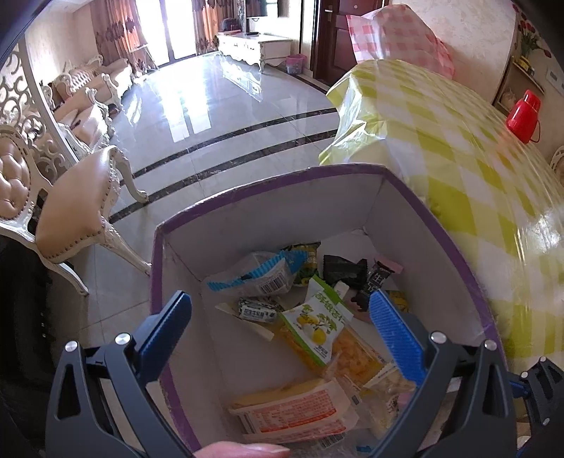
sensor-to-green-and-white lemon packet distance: 7 inches
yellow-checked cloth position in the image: (458, 148)
